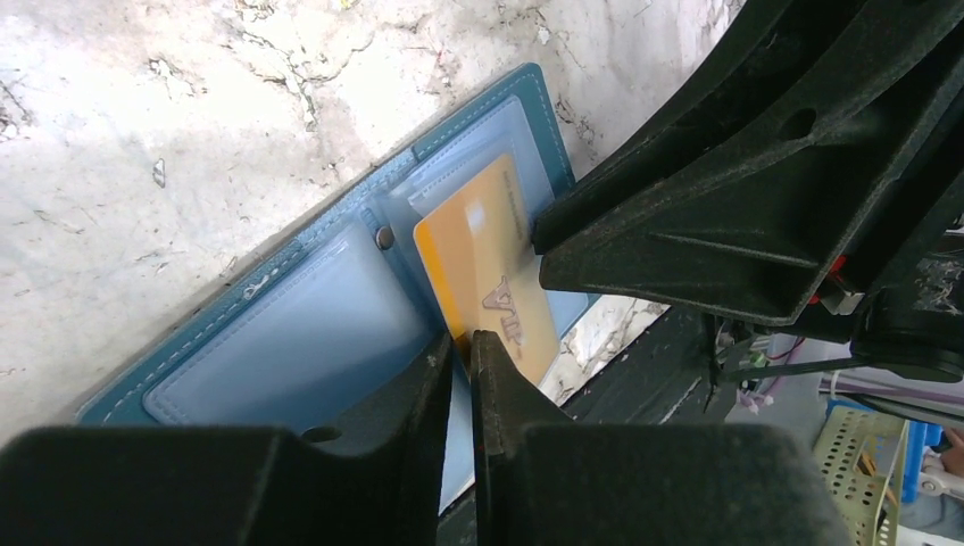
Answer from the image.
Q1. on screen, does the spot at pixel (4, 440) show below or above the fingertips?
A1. Below.

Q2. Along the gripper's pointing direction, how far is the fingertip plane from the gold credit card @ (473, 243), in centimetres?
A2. 3

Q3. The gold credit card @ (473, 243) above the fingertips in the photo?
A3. Yes.

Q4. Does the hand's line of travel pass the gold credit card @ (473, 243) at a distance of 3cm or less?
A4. Yes.

